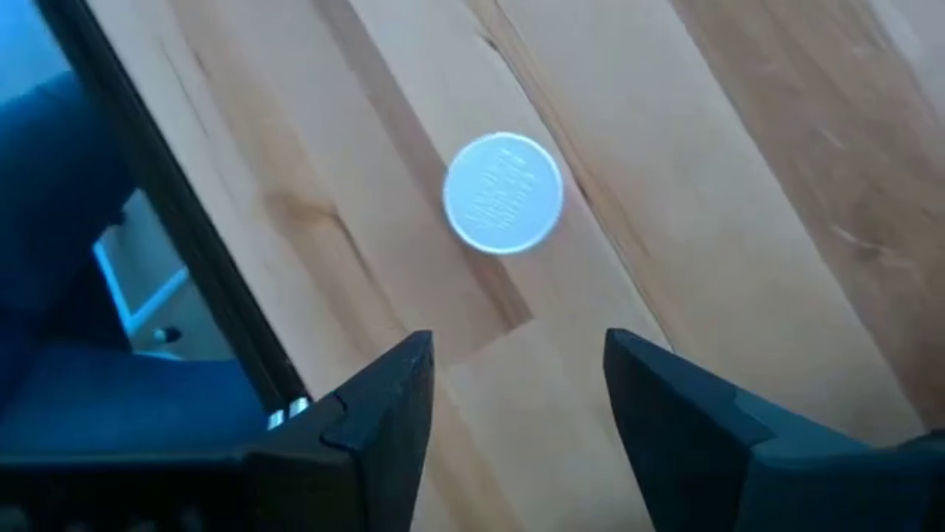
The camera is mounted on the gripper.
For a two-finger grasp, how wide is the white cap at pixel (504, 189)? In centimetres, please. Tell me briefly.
The white cap at pixel (504, 189): about 2.7 cm.
